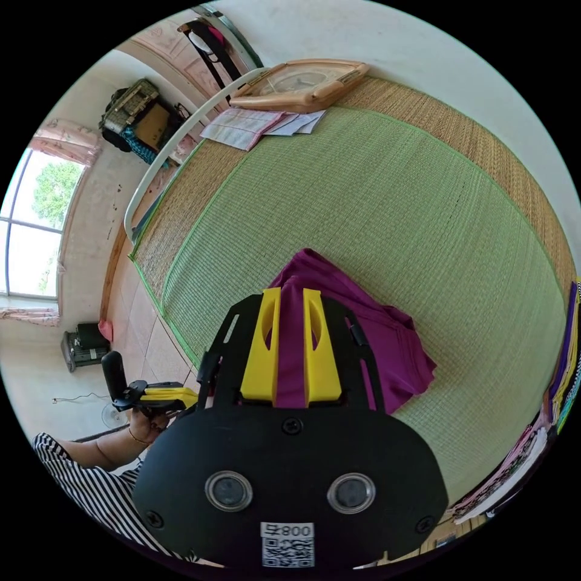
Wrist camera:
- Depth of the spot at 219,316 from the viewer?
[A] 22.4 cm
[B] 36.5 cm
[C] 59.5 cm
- B
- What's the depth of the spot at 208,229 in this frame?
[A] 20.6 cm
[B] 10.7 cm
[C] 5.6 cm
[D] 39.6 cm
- D
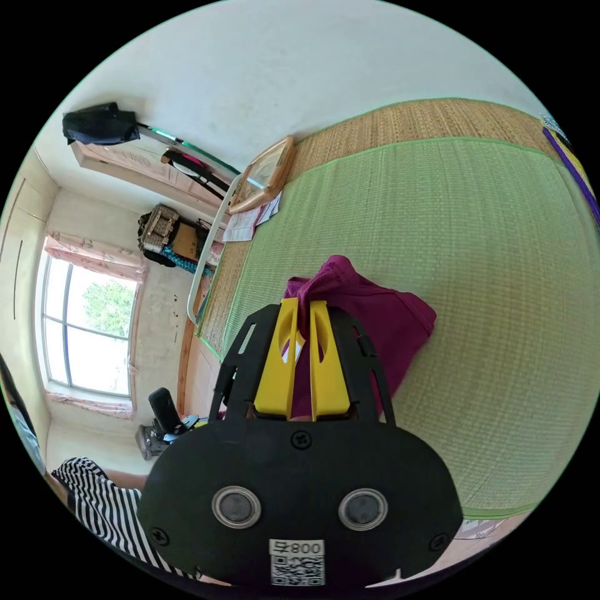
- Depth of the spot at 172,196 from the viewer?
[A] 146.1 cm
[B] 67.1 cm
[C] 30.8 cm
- A
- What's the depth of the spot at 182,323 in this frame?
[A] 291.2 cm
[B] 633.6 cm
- A
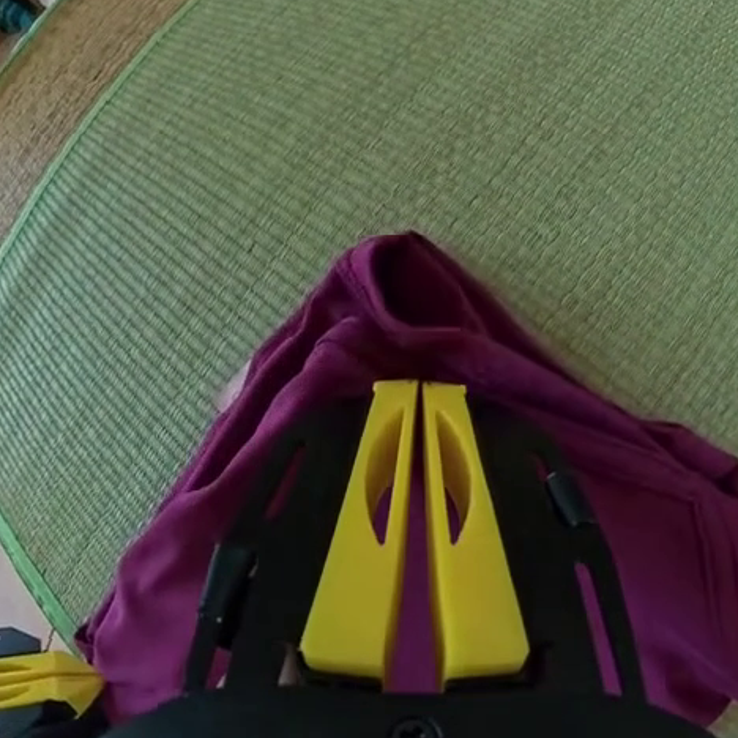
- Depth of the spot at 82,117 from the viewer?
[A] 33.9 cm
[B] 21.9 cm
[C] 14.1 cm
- A
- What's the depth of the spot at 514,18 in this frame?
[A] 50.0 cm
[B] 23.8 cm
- B
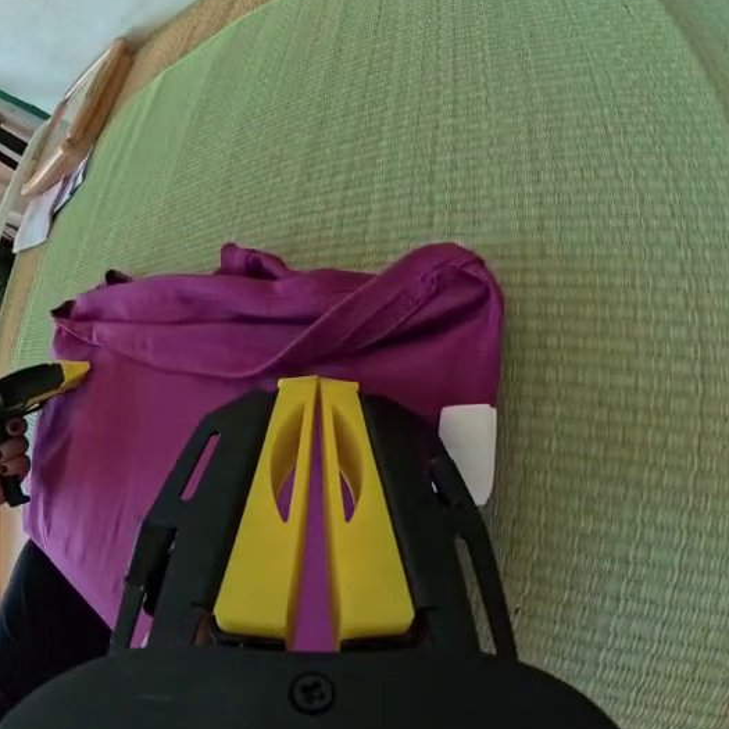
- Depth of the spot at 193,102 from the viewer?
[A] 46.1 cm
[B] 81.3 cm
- A
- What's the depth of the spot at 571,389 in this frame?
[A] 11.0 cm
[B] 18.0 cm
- B
